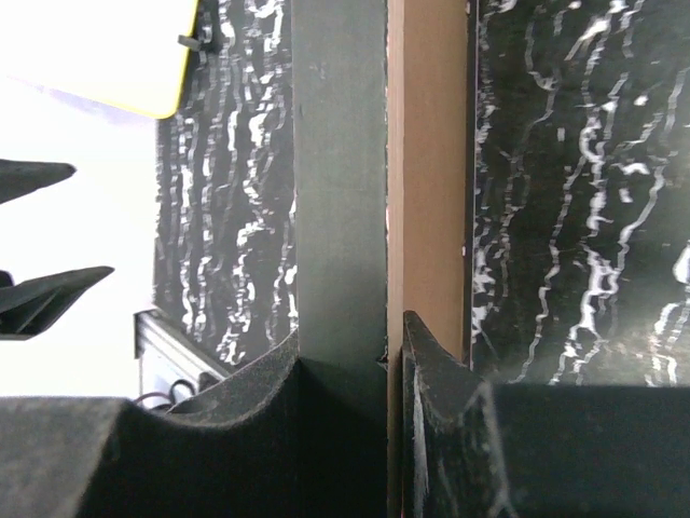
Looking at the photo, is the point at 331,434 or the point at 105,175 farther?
the point at 105,175

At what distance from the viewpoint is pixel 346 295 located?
109mm

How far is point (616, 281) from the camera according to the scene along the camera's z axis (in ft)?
1.121

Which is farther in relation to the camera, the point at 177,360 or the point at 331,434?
the point at 177,360

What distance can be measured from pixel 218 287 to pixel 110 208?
260mm

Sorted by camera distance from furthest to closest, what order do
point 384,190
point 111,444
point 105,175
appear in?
point 105,175 > point 384,190 > point 111,444

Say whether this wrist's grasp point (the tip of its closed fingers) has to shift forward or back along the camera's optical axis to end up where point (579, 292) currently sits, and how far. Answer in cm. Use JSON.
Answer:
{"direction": "forward", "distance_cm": 21.2}

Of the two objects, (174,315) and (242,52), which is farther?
(174,315)

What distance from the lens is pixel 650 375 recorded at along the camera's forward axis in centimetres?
33.2

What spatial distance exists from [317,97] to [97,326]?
89.5 cm

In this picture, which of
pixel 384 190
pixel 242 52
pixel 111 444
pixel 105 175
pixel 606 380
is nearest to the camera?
pixel 111 444

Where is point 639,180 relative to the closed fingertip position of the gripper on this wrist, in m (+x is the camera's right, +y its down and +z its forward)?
(0.210, -0.077, 0.173)

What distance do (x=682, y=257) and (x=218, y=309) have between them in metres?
0.608

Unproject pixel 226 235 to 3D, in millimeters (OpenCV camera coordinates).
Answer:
(-167, -33, 688)

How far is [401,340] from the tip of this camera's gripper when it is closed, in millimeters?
34

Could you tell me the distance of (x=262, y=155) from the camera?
0.612 meters

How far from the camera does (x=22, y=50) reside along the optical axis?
0.636 meters

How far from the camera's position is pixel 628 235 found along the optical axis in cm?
33.3

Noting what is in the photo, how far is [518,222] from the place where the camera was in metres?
0.390

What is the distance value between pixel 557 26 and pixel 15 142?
72.7 centimetres

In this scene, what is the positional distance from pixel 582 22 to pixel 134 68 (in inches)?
22.53

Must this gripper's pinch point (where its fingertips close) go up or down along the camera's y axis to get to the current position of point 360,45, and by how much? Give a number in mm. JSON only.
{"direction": "up", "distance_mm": 66}

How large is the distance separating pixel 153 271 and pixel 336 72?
827mm

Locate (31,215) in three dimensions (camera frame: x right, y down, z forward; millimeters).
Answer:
(-472, -66, 747)

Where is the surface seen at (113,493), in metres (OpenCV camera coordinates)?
(-0.019, 0.019, 0.039)

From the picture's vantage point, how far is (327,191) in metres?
0.108

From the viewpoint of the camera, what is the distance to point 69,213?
781mm
